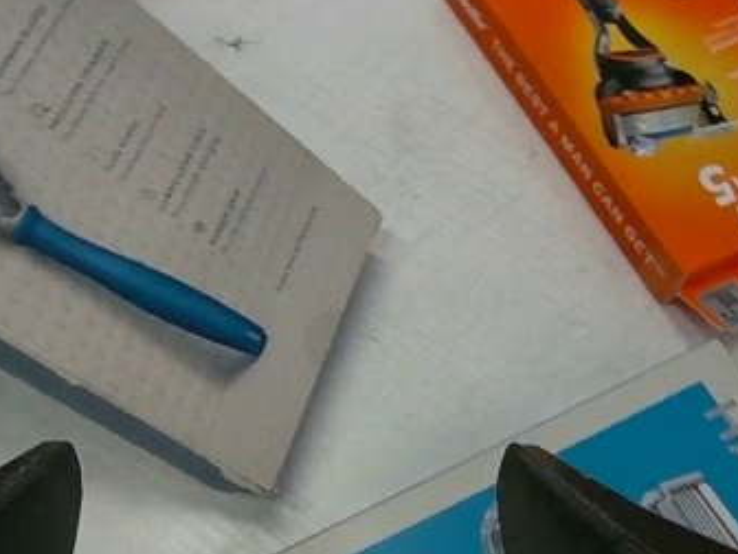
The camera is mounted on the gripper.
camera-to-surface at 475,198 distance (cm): 35.7
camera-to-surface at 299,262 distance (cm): 29.4
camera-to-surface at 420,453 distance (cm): 30.5
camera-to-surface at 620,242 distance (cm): 34.8
